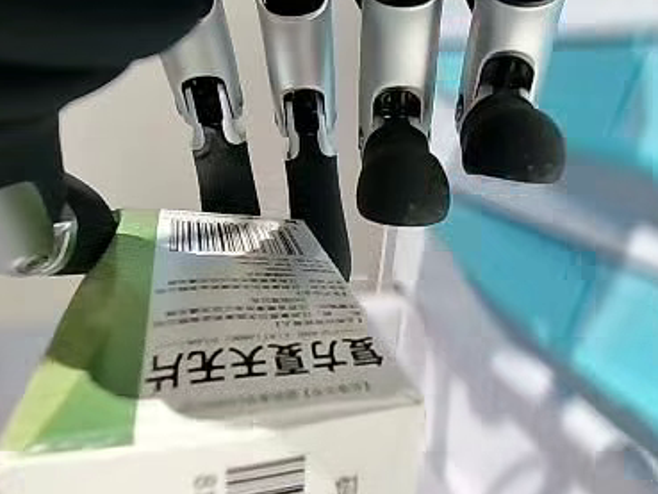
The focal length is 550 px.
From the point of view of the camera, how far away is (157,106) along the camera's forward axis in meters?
0.555

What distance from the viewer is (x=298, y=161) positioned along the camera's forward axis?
0.121 metres

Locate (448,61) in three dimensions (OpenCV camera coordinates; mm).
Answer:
(82, -127, 375)

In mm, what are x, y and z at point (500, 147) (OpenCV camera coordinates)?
(31, -18, 98)

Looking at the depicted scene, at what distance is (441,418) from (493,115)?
0.305 metres

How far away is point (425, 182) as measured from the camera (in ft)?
0.351

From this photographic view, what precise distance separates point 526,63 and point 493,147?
0.057 feet

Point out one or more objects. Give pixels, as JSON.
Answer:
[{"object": "green medicine box", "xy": [216, 414]}]

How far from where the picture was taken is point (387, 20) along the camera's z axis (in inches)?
3.96

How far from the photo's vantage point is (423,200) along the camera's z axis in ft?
0.352

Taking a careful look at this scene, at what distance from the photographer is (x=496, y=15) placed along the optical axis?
92 mm

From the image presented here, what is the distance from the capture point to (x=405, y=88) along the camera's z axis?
0.113 m

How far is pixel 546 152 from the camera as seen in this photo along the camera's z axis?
0.096 m
